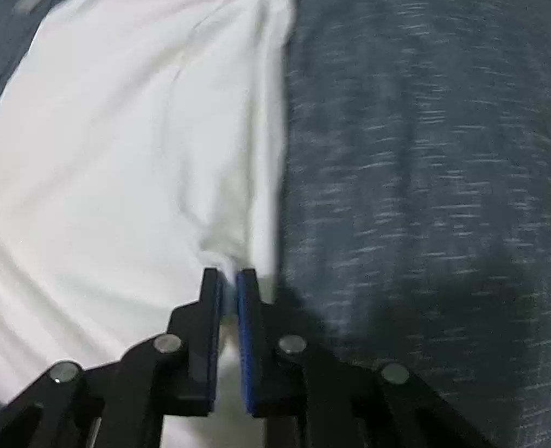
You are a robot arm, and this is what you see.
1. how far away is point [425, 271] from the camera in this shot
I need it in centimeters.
13.5 cm
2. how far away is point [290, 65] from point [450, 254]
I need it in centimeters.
13.5 cm
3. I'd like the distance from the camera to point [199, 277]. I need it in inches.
5.4 in
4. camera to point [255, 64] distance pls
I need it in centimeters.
18.0 cm
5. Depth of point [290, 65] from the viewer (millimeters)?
183 mm
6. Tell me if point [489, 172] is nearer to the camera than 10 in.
yes
